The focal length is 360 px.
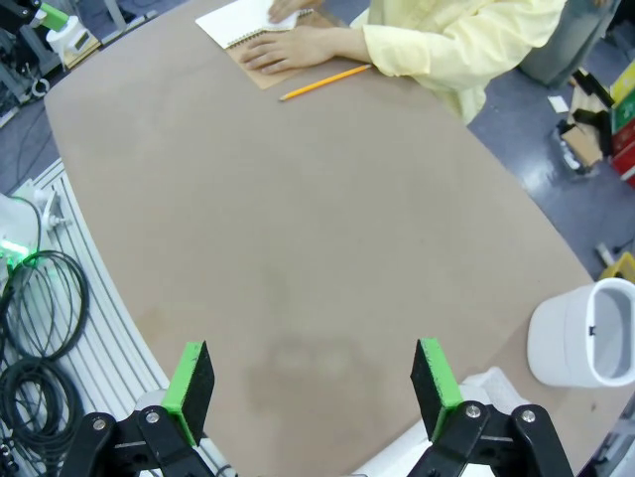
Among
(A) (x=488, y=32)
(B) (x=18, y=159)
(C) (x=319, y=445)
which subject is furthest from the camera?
(B) (x=18, y=159)

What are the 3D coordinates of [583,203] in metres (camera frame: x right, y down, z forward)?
(1.429, -0.240, 1.553)

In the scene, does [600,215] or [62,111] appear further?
[600,215]

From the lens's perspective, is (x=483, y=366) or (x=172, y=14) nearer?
(x=483, y=366)

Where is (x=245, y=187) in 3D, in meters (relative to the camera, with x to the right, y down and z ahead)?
(-0.104, -0.087, 0.509)

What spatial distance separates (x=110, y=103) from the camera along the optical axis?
22.01 inches

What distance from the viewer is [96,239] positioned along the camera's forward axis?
0.481m

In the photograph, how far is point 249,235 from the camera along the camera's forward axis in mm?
487

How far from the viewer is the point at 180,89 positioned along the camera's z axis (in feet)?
1.854

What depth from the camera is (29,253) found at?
0.585 metres

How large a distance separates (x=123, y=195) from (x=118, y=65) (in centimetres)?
32.2

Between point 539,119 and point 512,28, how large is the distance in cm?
160.1

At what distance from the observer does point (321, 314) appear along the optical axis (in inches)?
18.02

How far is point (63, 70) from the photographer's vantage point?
5.433 feet

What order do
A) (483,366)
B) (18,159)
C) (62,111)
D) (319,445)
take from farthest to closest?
(18,159)
(62,111)
(483,366)
(319,445)

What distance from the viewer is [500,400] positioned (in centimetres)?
38.2

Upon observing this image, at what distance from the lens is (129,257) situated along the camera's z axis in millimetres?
474

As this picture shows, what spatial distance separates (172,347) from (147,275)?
0.352 feet

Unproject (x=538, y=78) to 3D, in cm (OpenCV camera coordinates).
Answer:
(135.1, -104.0, 174.2)

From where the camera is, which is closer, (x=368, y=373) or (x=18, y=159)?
(x=368, y=373)

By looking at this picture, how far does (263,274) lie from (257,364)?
0.117m

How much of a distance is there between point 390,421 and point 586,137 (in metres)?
1.929

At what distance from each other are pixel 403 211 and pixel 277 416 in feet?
1.072
